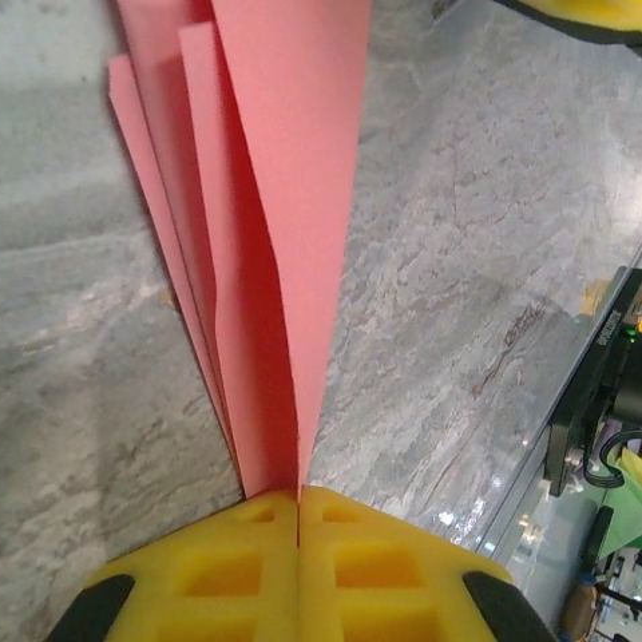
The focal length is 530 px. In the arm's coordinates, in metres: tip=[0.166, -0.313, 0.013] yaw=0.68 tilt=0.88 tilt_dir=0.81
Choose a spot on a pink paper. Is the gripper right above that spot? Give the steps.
Pink paper: pixel (250, 327)
Where the gripper would land: (278, 510)
Gap right in the picture: about -0.010 m
Gap up in the picture: about 0.039 m
Picture right, in the arm's axes = (cos(yaw), sin(yaw)) = (cos(0.68), sin(0.68)) = (0.778, 0.629)
Picture up, in the arm's axes = (-sin(yaw), cos(yaw)) = (-0.629, 0.778)
Move = gap right * picture right + gap up * picture up = -0.010 * (0.778, 0.629) + 0.039 * (-0.629, 0.778) = (-0.032, 0.024) m
Target = tip + move = (0.166, -0.313) + (-0.032, 0.024) = (0.134, -0.289) m
Distance to move = sqrt((-0.032)^2 + 0.024^2) = 0.040 m
Lined up (within 0.02 m)? 0.040 >= 0.02, so no
